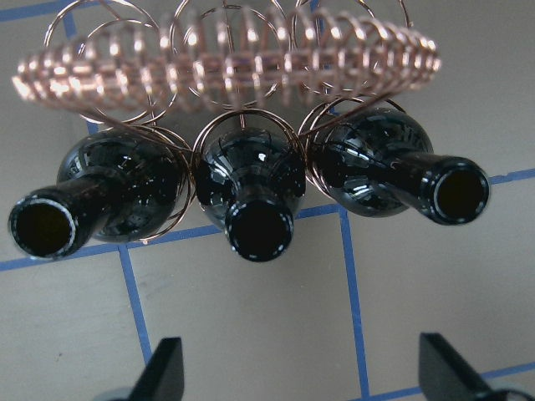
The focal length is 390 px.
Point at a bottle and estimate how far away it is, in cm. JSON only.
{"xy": [114, 194], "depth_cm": 19.0}
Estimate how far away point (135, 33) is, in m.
0.369
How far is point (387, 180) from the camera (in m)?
0.206
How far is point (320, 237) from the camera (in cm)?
42.2
